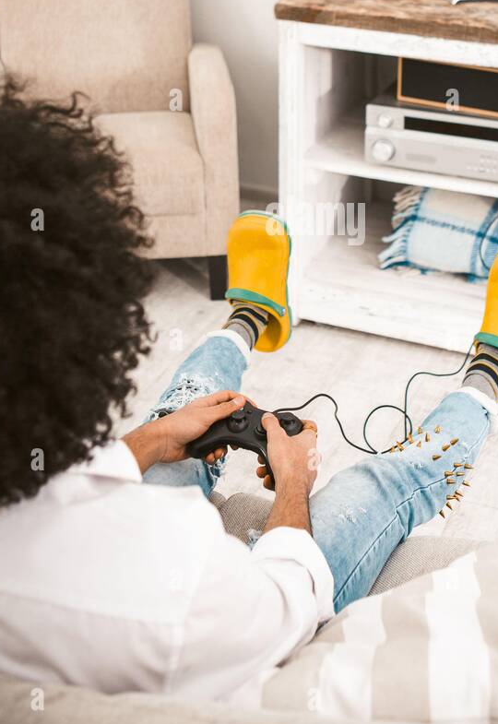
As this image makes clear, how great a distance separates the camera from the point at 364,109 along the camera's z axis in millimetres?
2918

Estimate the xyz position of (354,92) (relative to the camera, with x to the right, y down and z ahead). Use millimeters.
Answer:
(278, -712, 2860)

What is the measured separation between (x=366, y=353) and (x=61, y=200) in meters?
1.73

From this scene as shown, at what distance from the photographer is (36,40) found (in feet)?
9.70

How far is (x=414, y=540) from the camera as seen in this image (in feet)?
4.86

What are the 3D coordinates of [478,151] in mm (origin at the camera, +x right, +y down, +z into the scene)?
(512, -469, 2410)

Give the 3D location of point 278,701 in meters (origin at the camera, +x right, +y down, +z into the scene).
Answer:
(0.03, 0.30, 1.01)

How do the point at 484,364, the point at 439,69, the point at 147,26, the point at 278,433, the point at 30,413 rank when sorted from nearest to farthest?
the point at 30,413 < the point at 278,433 < the point at 484,364 < the point at 439,69 < the point at 147,26

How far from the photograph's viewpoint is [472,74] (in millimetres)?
2360

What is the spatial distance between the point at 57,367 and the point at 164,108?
7.39ft

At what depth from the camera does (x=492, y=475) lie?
2195 millimetres

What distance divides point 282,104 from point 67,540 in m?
1.76

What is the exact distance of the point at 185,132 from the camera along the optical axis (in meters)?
2.80

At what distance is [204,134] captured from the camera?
266 centimetres

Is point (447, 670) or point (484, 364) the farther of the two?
point (484, 364)

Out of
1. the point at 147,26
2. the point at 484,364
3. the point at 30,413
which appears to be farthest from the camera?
the point at 147,26

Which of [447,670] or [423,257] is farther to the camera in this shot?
[423,257]

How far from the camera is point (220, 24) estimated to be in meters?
3.17

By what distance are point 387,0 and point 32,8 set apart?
1.06 metres

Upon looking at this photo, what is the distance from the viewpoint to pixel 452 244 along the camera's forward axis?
2625 mm

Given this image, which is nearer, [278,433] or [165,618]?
[165,618]

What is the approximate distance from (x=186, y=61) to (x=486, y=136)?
95 cm

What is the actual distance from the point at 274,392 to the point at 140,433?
988 millimetres
